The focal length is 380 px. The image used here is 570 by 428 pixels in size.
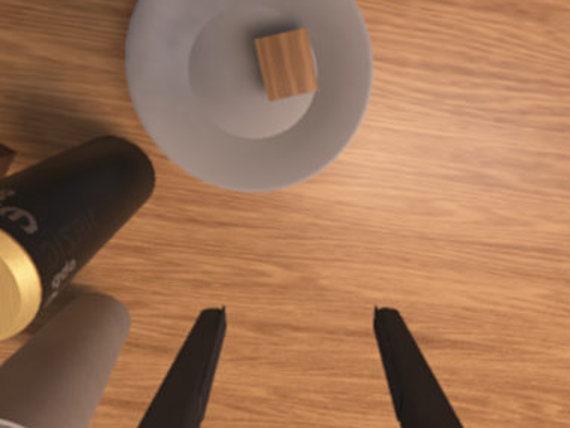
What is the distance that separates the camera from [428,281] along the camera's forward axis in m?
0.29

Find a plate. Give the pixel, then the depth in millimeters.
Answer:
(218, 67), 227 millimeters

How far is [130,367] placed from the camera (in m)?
0.33

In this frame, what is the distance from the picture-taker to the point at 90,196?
0.18 metres

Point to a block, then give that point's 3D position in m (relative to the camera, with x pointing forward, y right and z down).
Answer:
[287, 64], at (0.203, 0.001, -0.084)

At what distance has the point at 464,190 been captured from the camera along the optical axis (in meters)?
0.26

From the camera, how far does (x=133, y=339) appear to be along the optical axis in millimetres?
315

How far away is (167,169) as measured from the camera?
0.847 feet

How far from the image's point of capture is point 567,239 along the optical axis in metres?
0.28

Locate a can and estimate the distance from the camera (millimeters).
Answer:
[14,240], 134 millimeters

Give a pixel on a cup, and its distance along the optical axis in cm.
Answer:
(33, 403), 20.5 cm
